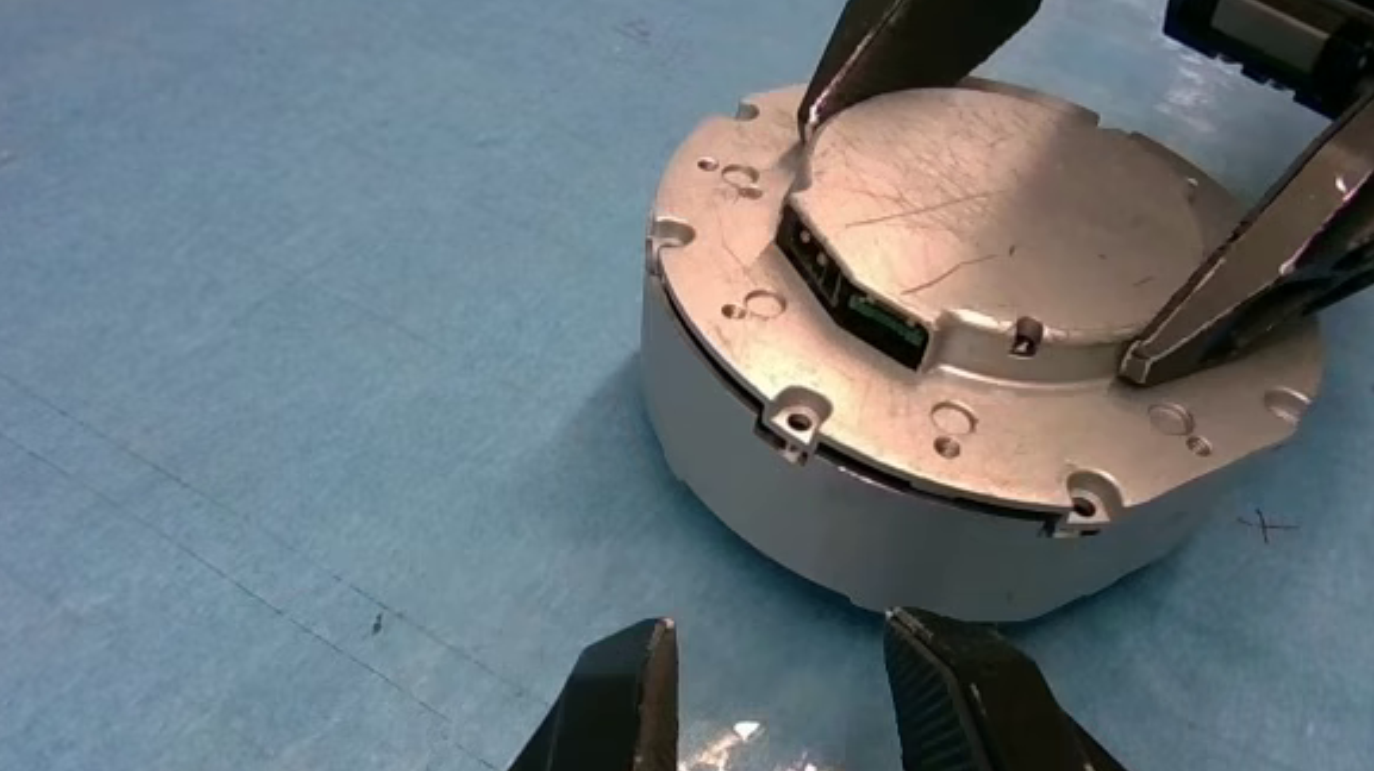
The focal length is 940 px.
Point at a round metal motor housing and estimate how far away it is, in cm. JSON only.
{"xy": [896, 303], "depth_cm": 11.0}
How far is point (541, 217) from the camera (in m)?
0.188
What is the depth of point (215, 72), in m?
0.210
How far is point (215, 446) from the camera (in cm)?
14.2
